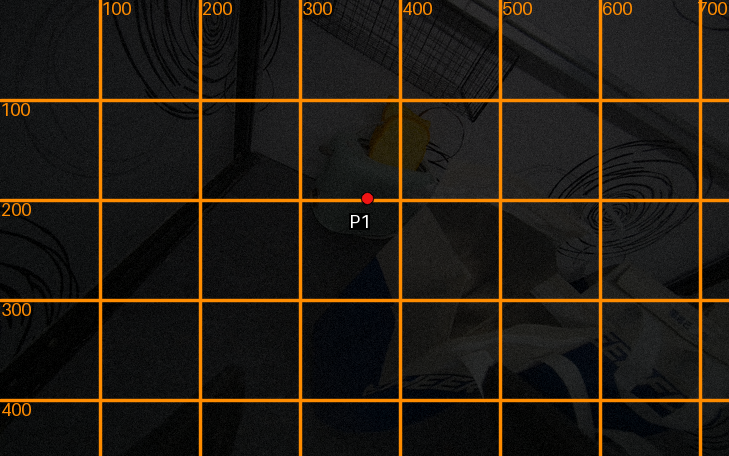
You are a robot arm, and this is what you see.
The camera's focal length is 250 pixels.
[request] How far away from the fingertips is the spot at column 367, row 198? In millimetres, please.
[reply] 400
